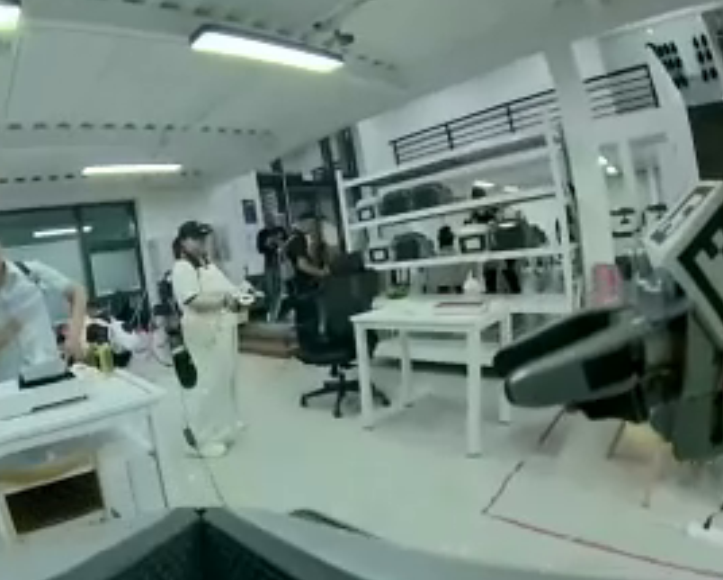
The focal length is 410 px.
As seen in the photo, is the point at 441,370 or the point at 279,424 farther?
the point at 441,370

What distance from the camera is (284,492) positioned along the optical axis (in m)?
1.943

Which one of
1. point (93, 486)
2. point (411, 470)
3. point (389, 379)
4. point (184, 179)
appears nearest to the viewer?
point (93, 486)

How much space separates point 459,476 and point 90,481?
172.7 centimetres

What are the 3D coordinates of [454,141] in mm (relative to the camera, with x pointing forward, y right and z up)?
(8723, 2015, 3000)

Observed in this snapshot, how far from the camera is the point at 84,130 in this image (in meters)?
3.123

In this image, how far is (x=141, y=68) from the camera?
2533 mm

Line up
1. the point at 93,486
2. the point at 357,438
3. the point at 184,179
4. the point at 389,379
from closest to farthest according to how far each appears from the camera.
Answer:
1. the point at 93,486
2. the point at 357,438
3. the point at 389,379
4. the point at 184,179

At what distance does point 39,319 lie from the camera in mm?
1325

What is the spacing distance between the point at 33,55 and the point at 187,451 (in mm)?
2864

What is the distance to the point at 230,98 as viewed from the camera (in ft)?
11.637

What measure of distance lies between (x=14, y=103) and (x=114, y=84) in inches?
33.20

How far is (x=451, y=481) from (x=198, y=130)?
4019 millimetres

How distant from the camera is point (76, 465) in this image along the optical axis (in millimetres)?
959

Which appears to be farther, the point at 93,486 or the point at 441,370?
the point at 441,370

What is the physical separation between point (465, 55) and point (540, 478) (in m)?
3.314

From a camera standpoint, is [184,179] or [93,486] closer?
[93,486]

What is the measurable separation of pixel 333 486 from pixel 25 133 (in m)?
3.781

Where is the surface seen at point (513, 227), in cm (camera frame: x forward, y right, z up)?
(325.6, 115.5, 45.7)

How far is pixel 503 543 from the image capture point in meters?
1.533

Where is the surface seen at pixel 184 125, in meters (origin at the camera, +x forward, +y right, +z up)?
(3.842, -1.721, 1.774)

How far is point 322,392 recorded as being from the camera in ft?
10.531

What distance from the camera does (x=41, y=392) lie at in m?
1.019
